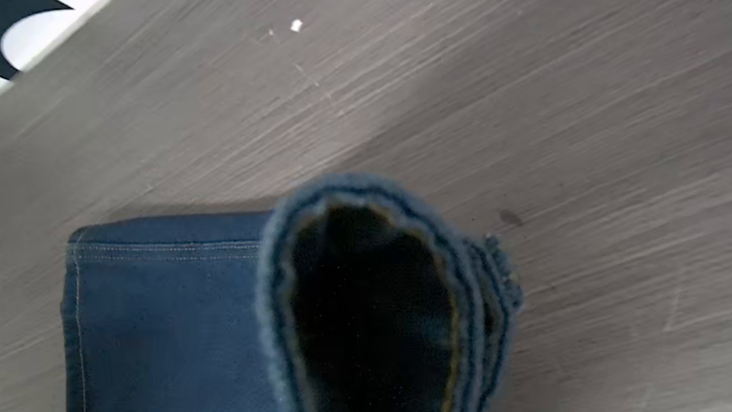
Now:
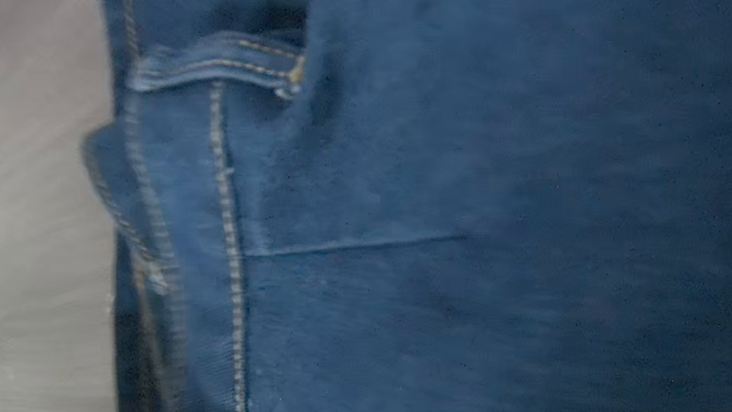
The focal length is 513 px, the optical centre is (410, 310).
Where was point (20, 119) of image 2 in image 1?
out of view
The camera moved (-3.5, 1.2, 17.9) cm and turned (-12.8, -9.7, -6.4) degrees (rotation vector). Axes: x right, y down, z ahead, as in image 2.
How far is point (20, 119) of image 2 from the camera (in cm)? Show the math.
Match in image 1: out of view, so can't triangulate
Depth by eye ~ 32.0 cm
